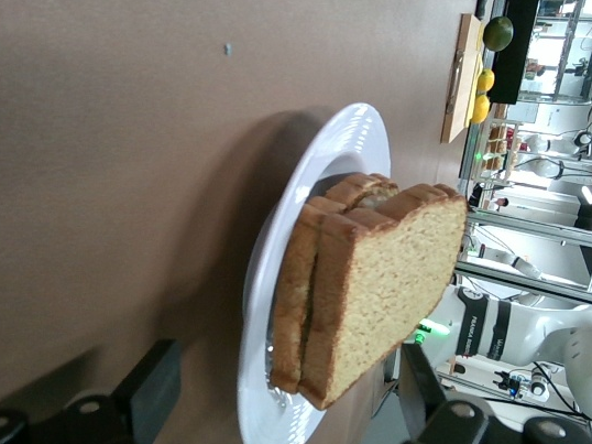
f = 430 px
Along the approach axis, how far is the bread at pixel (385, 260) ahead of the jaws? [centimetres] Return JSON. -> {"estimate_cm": 6}
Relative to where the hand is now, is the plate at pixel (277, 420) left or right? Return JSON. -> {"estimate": "left"}
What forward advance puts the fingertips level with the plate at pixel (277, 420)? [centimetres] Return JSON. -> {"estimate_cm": 6}
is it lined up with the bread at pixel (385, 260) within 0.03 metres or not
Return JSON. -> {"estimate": false}
